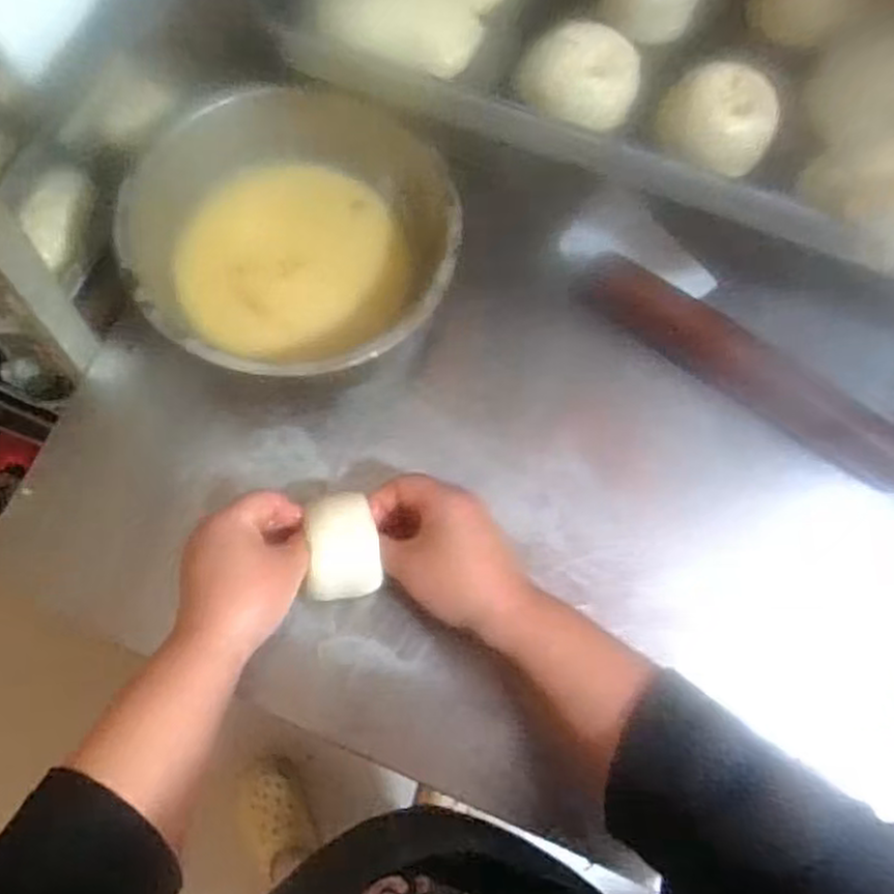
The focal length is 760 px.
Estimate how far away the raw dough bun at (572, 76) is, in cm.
47.1
